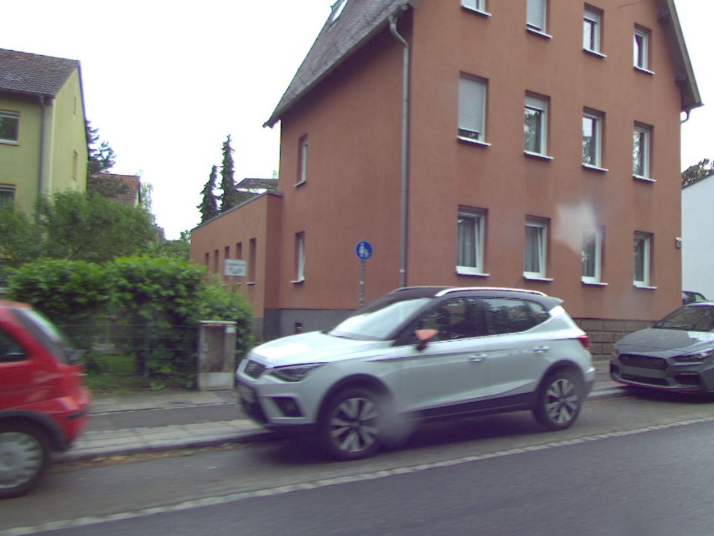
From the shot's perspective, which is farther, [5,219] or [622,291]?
[5,219]

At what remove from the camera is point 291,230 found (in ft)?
63.6

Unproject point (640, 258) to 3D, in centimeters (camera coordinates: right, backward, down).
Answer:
(816, -1658, -29)

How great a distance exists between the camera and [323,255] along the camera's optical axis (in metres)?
16.9

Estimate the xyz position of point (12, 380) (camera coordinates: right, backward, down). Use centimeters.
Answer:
(-250, -452, 79)

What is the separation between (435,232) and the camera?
13168 millimetres

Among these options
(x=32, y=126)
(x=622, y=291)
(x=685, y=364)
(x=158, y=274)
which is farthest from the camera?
(x=32, y=126)

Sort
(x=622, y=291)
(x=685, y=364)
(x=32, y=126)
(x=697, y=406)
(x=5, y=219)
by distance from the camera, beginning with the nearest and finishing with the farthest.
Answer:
(x=697, y=406)
(x=685, y=364)
(x=622, y=291)
(x=5, y=219)
(x=32, y=126)

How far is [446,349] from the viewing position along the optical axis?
5876mm

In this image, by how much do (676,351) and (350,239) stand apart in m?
6.73

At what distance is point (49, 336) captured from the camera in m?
4.59

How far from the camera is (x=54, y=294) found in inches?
438

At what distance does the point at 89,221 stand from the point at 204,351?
11746 mm

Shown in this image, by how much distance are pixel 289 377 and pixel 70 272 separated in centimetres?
738

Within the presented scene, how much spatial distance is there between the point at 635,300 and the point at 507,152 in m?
5.72

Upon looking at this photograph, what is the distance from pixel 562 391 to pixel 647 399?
2504mm

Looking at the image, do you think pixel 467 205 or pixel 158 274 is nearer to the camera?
pixel 158 274

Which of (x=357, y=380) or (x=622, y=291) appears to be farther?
(x=622, y=291)

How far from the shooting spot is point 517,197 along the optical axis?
46.9ft

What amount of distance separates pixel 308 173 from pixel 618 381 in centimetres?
1147

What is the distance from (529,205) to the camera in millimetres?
14442

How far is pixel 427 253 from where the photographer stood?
42.9 feet

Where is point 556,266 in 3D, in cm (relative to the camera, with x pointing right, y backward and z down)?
(507, -1477, -4)
